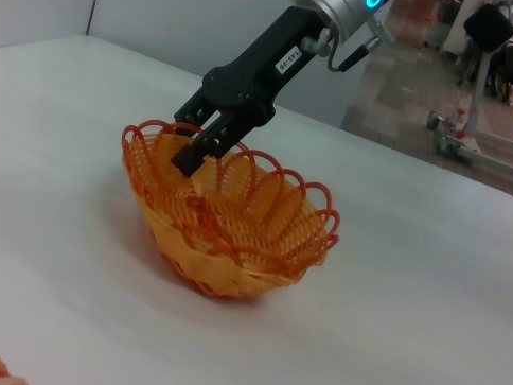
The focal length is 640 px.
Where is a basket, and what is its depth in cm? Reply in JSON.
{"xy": [254, 209], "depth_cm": 43.9}
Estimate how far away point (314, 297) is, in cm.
40.1
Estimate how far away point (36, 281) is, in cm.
33.3
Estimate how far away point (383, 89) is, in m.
4.105
